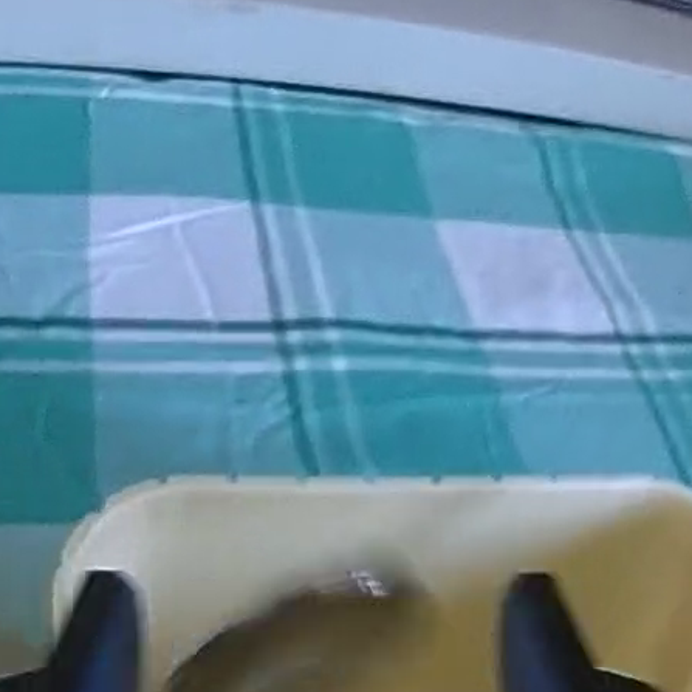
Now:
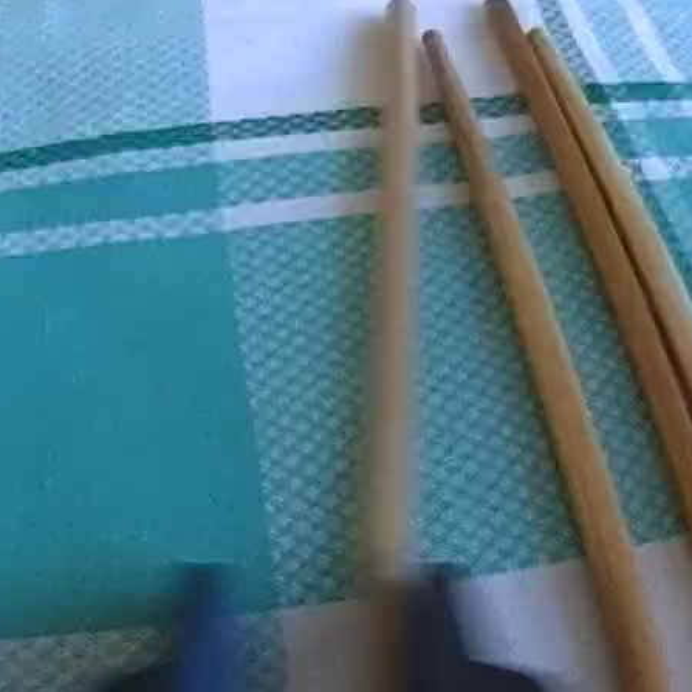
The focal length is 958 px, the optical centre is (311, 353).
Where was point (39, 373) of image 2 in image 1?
out of view
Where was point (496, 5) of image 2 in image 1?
out of view
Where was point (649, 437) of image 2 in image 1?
out of view
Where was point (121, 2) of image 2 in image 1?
out of view
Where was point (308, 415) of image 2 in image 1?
out of view
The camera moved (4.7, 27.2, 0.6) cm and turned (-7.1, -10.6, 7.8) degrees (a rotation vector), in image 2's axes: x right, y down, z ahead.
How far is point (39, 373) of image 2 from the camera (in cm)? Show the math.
In image 1: out of view, so can't triangulate
Estimated depth: about 15.0 cm
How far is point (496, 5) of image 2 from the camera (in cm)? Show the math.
In image 1: out of view, so can't triangulate
Estimated depth: about 20.2 cm
